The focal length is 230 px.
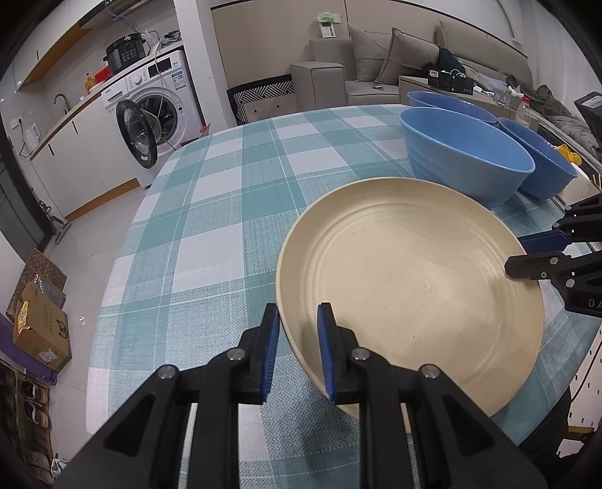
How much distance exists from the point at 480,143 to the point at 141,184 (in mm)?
1834

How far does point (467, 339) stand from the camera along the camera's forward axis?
124 millimetres

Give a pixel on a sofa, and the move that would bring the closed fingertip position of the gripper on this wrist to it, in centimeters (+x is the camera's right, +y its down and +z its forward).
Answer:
(376, 60), offset (55.1, -139.3, 103.3)

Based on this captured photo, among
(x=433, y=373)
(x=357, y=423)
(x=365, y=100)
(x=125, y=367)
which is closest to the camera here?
(x=433, y=373)

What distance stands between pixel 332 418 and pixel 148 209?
0.368 meters

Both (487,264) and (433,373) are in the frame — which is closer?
(433,373)

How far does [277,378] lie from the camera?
5.41 inches

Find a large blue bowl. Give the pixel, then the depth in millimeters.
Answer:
(462, 158), 137 millimeters

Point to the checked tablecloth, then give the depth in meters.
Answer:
(225,210), 0.268 meters

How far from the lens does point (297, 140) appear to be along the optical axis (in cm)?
38.8

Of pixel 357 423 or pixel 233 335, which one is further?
pixel 233 335

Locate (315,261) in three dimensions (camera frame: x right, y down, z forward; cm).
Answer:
(1.1, 0.8, 16.4)

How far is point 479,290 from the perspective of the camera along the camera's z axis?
0.144m

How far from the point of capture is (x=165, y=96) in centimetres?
97.1

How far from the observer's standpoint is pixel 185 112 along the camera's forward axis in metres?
1.103

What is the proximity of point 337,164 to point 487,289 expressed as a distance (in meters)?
0.247

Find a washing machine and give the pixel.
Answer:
[151,113]

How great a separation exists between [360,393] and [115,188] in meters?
2.124

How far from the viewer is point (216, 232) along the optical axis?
244 mm

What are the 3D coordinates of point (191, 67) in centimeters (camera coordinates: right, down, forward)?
(-62.9, -106.9, 91.6)

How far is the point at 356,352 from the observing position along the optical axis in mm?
79

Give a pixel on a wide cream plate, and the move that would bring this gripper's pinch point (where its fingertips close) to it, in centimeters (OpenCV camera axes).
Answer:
(409,277), offset (8.4, -1.4, 3.0)
